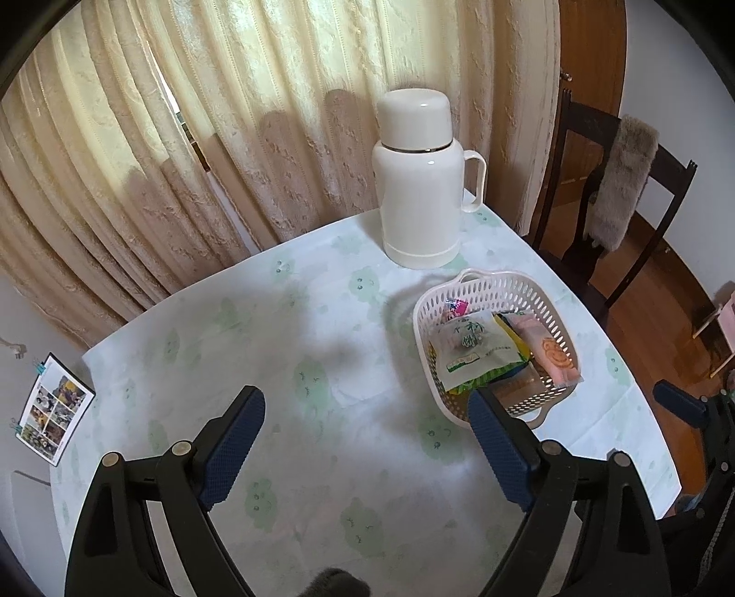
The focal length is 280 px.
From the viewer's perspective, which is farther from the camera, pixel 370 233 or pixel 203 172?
pixel 203 172

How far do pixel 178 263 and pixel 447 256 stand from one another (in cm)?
94.3

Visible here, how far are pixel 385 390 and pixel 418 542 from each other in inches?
7.25

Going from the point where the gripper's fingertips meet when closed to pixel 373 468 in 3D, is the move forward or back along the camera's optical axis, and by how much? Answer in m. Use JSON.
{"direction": "forward", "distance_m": 0.144}

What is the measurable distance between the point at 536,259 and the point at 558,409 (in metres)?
0.246

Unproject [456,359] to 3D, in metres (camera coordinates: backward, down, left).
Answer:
(-0.252, 0.044, -0.084)

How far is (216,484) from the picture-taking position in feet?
0.217

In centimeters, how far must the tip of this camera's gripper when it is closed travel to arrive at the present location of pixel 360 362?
22.1

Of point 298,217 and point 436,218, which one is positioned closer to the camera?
point 436,218

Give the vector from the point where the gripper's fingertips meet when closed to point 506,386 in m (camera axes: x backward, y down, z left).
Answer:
(-0.111, 0.036, -0.135)

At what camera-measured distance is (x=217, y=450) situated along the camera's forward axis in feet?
0.239

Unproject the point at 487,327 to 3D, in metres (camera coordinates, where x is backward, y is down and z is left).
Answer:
(-0.268, 0.016, -0.123)

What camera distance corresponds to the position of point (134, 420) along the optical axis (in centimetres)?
33.7

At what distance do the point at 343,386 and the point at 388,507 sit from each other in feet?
0.506

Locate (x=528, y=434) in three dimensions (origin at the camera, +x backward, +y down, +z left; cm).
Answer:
(-7.6, 4.0, -5.4)

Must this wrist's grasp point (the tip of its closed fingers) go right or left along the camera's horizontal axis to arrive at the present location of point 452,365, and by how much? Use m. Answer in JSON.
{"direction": "right", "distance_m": 0.080}

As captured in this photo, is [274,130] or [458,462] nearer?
[458,462]

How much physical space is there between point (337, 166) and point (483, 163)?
61.2 cm

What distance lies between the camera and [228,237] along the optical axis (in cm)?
83.0

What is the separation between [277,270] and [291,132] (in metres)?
0.544

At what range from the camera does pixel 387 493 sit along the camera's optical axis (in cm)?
25.7

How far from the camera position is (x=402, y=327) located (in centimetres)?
36.9

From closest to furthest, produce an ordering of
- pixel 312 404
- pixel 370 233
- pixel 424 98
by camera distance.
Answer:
pixel 424 98 < pixel 312 404 < pixel 370 233

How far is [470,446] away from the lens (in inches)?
10.65

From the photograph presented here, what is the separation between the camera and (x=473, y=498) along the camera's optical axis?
9.32 inches

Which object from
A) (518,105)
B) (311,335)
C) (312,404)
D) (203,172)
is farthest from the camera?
(518,105)

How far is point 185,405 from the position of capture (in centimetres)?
34.6
